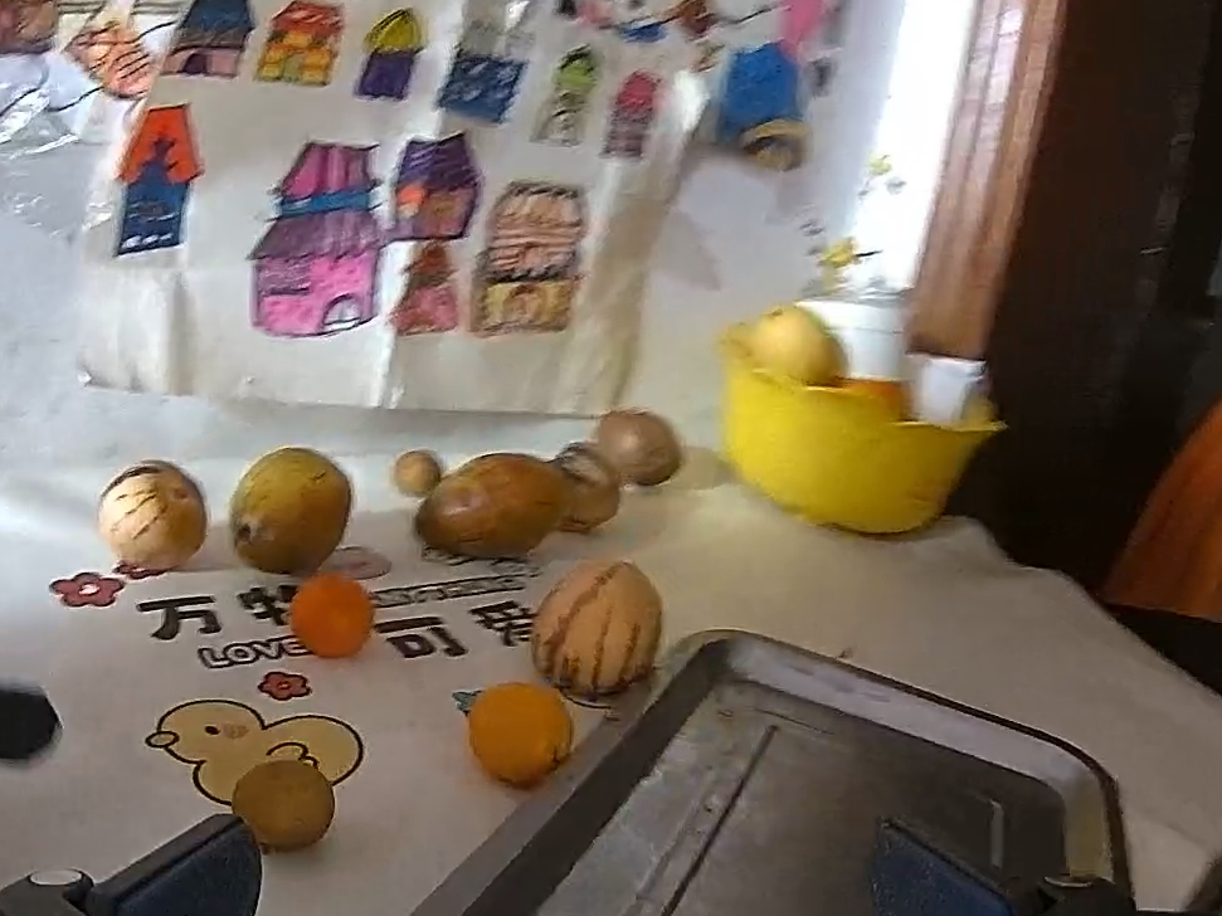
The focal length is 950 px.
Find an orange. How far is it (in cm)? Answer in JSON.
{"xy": [519, 732], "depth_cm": 30.6}
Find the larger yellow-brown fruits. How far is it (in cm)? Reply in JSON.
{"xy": [292, 507], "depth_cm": 38.3}
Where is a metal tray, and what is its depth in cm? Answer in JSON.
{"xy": [804, 863], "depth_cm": 30.0}
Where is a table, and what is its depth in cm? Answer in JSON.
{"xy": [1030, 610], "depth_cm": 56.4}
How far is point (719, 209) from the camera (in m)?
0.640
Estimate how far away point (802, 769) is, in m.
0.355
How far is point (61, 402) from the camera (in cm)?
44.6
